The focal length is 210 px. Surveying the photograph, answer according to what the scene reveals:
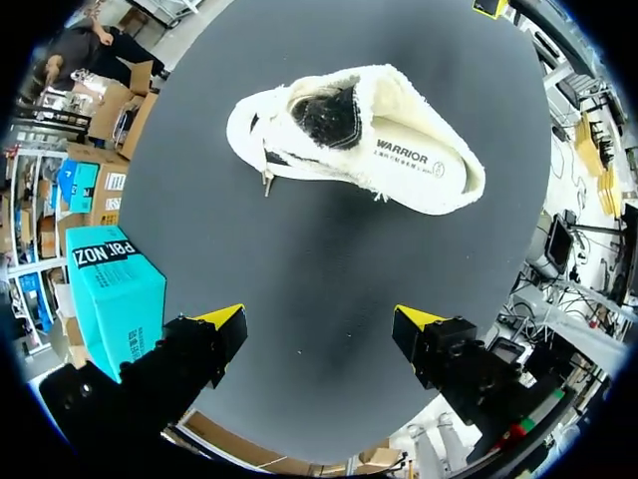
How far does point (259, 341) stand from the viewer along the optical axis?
0.826 feet

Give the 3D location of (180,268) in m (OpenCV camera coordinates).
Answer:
(-0.213, 0.052, 0.267)

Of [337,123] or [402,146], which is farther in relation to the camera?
[402,146]

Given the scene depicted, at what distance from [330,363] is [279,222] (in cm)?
19.1

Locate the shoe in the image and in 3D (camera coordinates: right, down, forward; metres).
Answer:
(364, 140), at (0.025, -0.053, 0.109)

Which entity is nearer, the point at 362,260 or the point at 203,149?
the point at 362,260

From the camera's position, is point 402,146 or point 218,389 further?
point 218,389

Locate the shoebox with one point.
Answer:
(116, 300)

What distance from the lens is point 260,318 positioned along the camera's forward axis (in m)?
0.25

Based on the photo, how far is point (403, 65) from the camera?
18.8 centimetres

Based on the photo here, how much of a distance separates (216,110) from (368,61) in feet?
0.71

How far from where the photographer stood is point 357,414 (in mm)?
240

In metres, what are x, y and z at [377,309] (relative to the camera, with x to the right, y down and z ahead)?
(0.064, 0.085, 0.221)

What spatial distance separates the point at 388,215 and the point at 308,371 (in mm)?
228

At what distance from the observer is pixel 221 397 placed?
11.31 inches

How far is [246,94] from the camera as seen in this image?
227 millimetres

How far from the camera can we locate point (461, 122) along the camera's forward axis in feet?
0.60

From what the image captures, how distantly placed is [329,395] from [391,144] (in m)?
0.33

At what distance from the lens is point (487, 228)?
0.625 feet
